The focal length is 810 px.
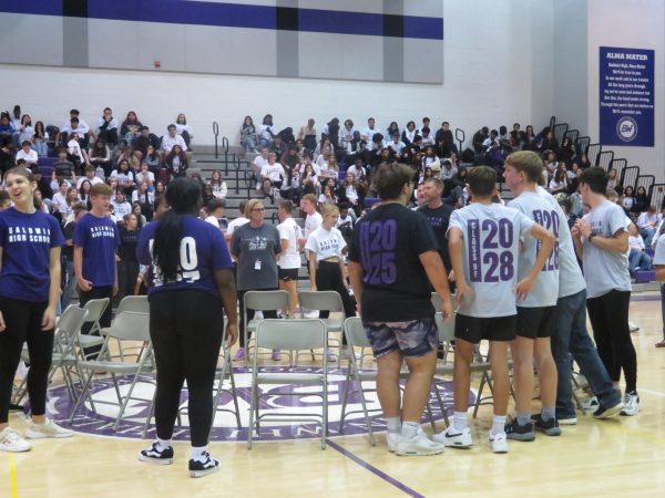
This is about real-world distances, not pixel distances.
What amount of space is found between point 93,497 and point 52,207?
418 inches

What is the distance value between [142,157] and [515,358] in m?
13.2

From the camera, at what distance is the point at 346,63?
19.8 meters

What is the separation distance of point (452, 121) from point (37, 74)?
10067 millimetres

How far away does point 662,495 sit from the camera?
12.5ft

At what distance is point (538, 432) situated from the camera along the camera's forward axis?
5027 mm

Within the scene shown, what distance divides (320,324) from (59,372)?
3.43 metres

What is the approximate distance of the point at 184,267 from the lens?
412 centimetres

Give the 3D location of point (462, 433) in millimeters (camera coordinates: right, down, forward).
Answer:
(748, 1059, 4641)

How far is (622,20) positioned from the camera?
20734 millimetres

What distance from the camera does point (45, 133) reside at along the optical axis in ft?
55.6

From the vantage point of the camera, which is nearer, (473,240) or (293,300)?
(473,240)

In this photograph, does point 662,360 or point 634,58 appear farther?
point 634,58

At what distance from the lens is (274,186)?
1692 cm

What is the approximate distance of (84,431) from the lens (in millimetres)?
5219

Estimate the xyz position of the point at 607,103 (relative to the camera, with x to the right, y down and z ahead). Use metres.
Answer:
(7.08, -3.74, 20.77)

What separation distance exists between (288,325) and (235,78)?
14.6m

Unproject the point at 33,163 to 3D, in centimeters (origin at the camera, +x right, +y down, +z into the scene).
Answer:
(-547, -157, 1479)

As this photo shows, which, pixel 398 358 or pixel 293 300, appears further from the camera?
pixel 293 300

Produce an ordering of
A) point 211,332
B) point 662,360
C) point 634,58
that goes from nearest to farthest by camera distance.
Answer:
point 211,332 → point 662,360 → point 634,58

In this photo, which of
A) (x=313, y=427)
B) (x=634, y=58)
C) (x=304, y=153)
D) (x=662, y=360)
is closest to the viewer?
(x=313, y=427)

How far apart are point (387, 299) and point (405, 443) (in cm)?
82

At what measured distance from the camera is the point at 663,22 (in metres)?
21.2
